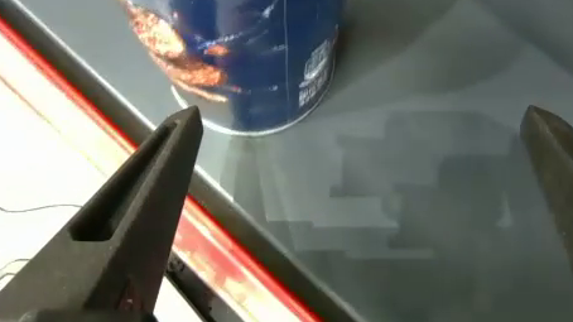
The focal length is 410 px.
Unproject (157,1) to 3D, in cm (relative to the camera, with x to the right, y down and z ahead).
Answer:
(-2.9, -3.6, 9.5)

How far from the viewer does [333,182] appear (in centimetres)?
16.0

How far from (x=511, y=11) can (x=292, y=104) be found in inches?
4.60

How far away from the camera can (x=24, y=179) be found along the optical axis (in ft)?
3.85

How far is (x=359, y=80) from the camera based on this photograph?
17.1 centimetres

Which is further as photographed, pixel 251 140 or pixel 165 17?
pixel 251 140

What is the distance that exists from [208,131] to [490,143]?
11.5cm

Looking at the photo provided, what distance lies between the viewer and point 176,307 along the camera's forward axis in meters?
0.91

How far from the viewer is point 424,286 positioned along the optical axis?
0.496 feet

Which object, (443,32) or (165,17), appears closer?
(165,17)

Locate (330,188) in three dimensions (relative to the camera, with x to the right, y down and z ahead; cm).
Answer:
(1.7, 1.1, 16.0)

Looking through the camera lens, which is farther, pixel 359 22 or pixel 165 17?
pixel 359 22

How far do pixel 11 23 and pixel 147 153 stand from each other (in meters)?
0.13

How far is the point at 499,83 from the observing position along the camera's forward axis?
0.17 metres

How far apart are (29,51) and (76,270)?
13.8 centimetres

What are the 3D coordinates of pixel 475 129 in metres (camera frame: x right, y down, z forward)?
(0.079, -0.013, 0.166)

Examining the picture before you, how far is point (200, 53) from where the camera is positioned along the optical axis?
11.3cm

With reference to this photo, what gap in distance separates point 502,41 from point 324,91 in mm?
86

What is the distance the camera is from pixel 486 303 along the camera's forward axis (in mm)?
149

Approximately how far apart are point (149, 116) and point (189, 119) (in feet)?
0.19

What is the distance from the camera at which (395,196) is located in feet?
0.52
